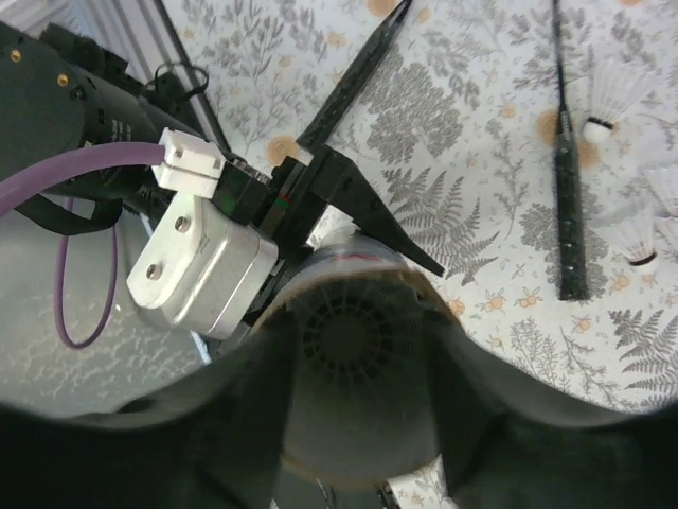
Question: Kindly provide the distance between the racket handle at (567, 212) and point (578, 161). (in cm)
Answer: Around 5.6cm.

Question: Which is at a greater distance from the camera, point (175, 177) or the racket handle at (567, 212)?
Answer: The racket handle at (567, 212) is further.

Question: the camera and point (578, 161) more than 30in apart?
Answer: no

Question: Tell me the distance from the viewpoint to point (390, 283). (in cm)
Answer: 13.4cm from the camera.

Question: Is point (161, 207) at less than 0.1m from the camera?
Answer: no

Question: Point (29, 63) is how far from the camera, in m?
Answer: Point (29, 63) sits about 0.182m away.

